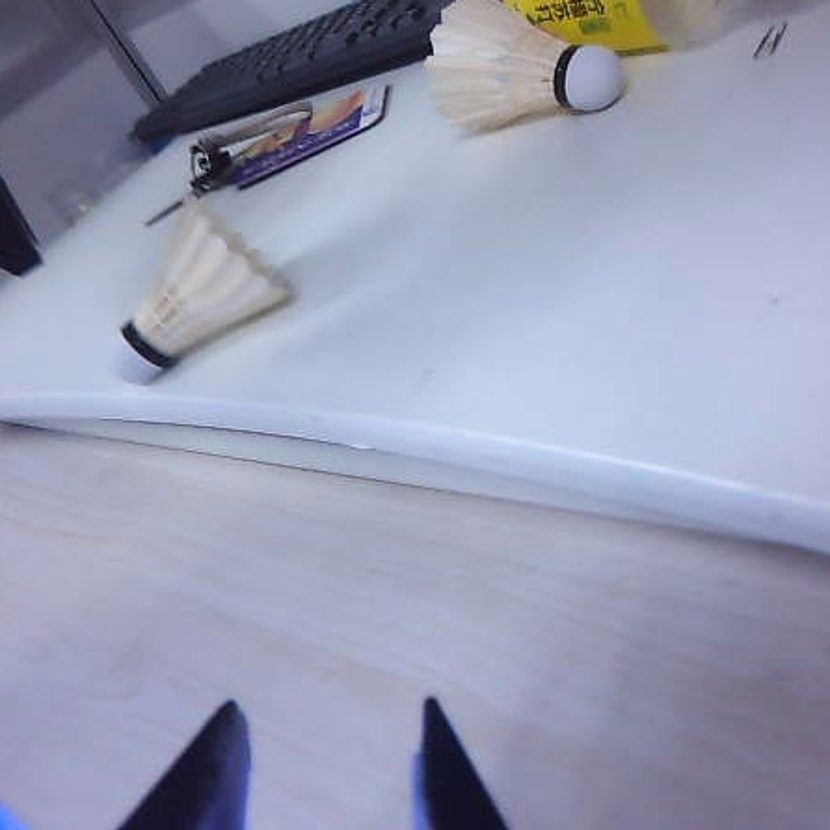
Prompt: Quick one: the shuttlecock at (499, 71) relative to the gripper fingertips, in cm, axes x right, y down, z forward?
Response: 4.7, -17.7, 28.9

